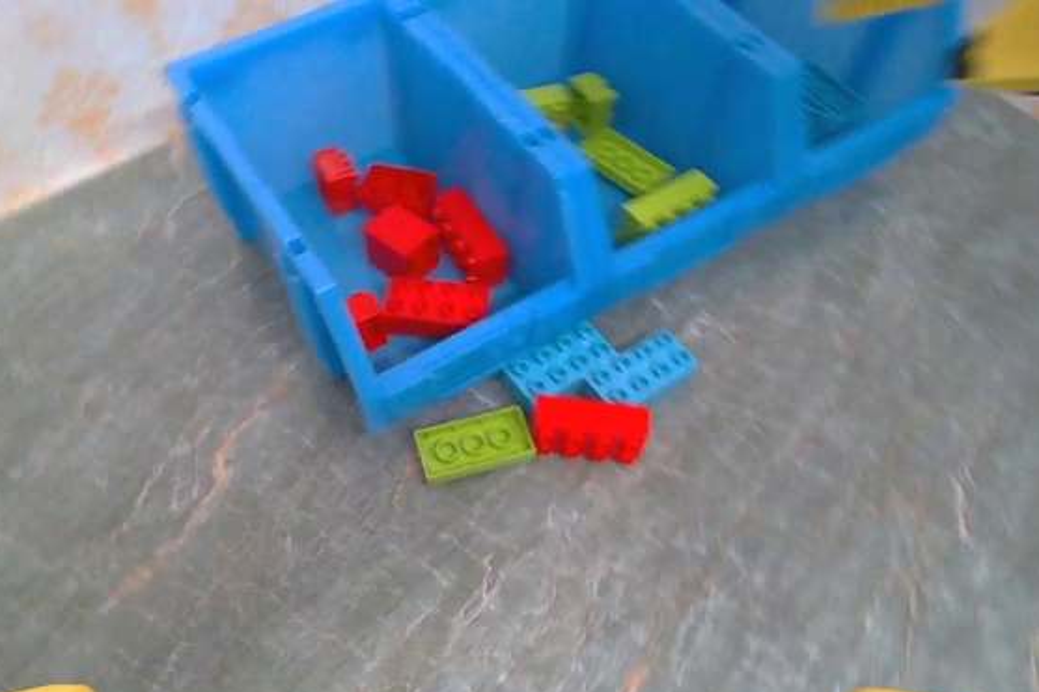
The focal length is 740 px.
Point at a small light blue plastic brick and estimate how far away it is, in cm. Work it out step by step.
Position in the image: (554, 368)
Endpoints: (513, 395), (606, 339)
Size in pixels = √((606 - 513)² + (395 - 339)²) = 109 px
True size ≈ 6.6 cm
Depth = focal length × true size / size in pixels = 740 × 6.6 / 109 = 44.8 cm
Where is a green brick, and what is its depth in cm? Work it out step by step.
Position in the image: (472, 446)
Endpoints: (420, 459), (528, 431)
Size in pixels = √((528 - 420)² + (459 - 431)²) = 112 px
True size ≈ 6.5 cm
Depth = focal length × true size / size in pixels = 740 × 6.5 / 112 = 42.9 cm
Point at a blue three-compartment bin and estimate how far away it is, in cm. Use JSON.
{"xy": [775, 101], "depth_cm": 42.6}
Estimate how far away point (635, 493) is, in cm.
41.9
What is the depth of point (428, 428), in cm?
42.3
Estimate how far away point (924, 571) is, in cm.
39.5
